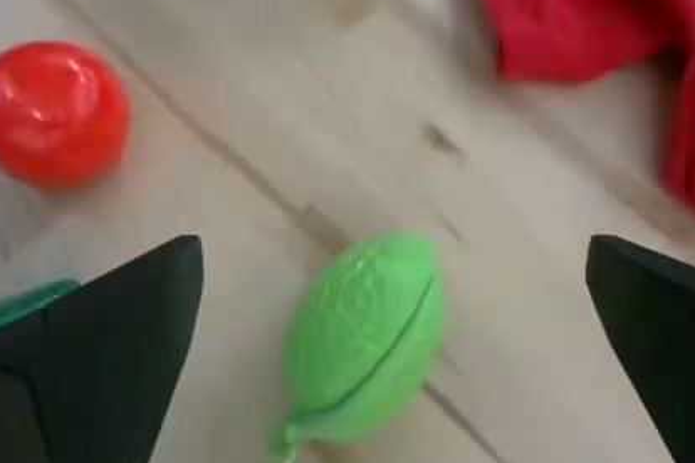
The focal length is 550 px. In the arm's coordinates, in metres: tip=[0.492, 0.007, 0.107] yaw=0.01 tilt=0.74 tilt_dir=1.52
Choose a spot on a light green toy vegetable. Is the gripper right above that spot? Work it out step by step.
Light green toy vegetable: at (363, 331)
Going straight down, the gripper lands at: (381, 304)
Error right in the image ~ -0.006 m
Error up in the image ~ -0.008 m
Image right, in the arm's axes = (cos(yaw), sin(yaw)) = (cos(0.01), sin(0.01)) = (1.000, 0.010)
Image up, in the arm's axes = (-sin(yaw), cos(yaw)) = (-0.010, 1.000)
Move = error right * image right + error up * image up = -0.006 * (1.000, 0.010) + (-0.008) * (-0.010, 1.000) = (-0.006, -0.008) m
Target = tip + move = (0.492, 0.007) + (-0.006, -0.008) = (0.486, -0.001) m
Length of the move = sqrt((-0.006)**2 + (-0.008)**2) = 0.010 m
Lined up (within 0.02 m)? 0.010 < 0.02, so yes
